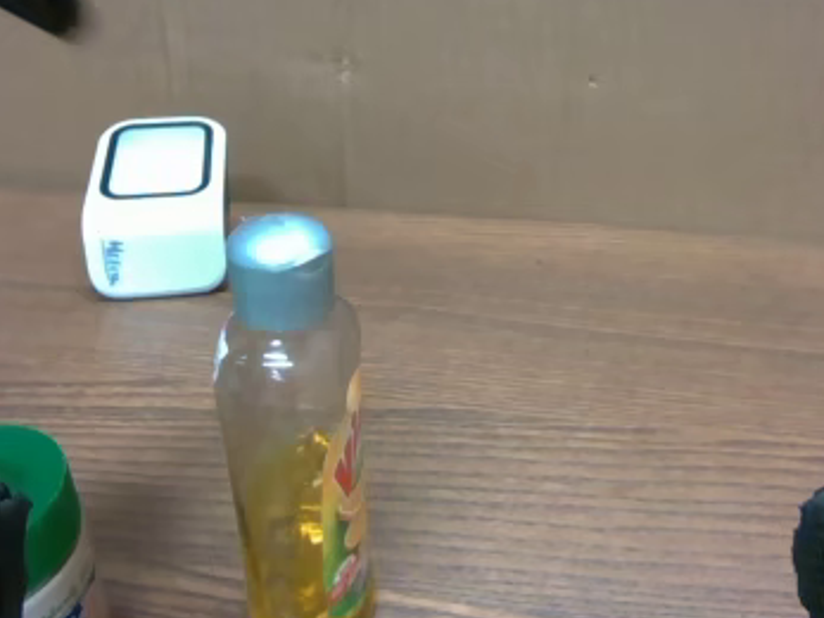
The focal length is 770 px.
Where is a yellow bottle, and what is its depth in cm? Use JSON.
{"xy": [286, 352], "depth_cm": 22.5}
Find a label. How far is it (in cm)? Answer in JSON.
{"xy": [345, 509], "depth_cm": 24.8}
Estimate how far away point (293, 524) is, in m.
0.243
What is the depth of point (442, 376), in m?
0.437
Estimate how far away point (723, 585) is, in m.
0.309
